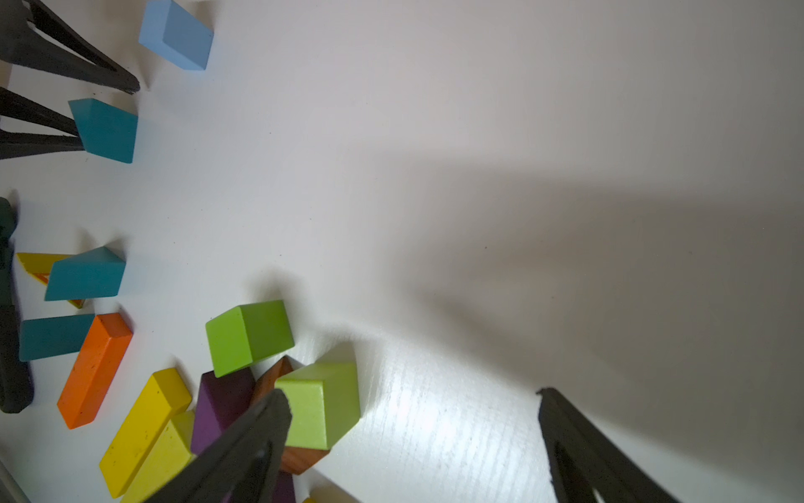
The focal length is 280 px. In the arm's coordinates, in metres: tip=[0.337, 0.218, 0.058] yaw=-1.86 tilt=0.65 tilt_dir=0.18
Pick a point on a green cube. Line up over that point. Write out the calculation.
Green cube: pixel (321, 405)
Spot straight below the gripper: (439, 366)
Offset right in the picture ≈ -0.050 m
Offset up in the picture ≈ -0.013 m
Picture right, in the arm's axes = (cos(yaw), sin(yaw)) = (cos(-1.86), sin(-1.86)) = (-0.285, -0.958)
Picture up, in the arm's axes = (-sin(yaw), cos(yaw)) = (0.958, -0.285)
Move = offset right * picture right + offset up * picture up = -0.050 * (-0.285, -0.958) + (-0.013) * (0.958, -0.285) = (0.002, 0.052) m
Target = tip + move = (0.337, 0.218) + (0.002, 0.052) = (0.339, 0.270) m
Length of the move = sqrt(0.002^2 + 0.052^2) = 0.052 m
Lined up before moving (within 0.02 m)? 0.052 >= 0.02, so no
